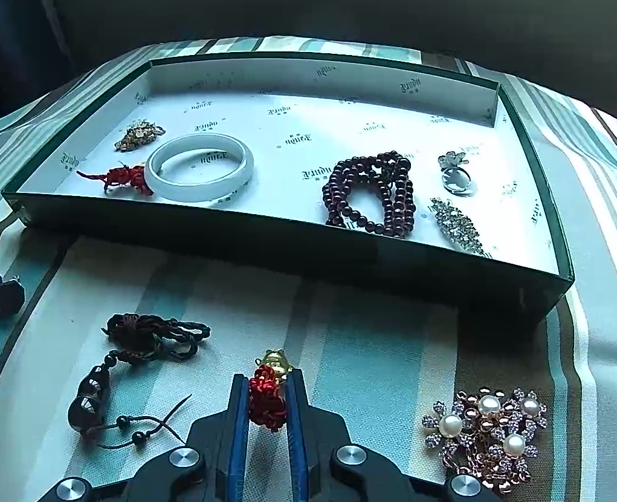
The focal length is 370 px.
Q1. depth check: the red knot charm located at (267,400) beyond the box located at (294,245)?
A1. Nope

Q2. camera to the surface at (228,294) longer than camera to the surface at (117,375)?
A2. Yep

Q3. Relative to the camera, is the surface at (507,321) farther off than the surface at (520,273)?
A3. Yep

Q4. The surface at (226,173) is how far from the camera? In centimetres, please. Roughly is fine.
A4. 23

